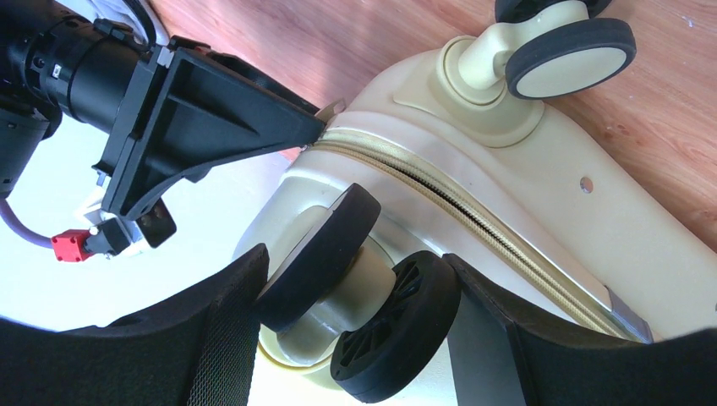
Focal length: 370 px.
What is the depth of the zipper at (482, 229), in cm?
19.8
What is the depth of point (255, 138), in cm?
20.2
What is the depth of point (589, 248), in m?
0.22
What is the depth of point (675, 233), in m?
0.23
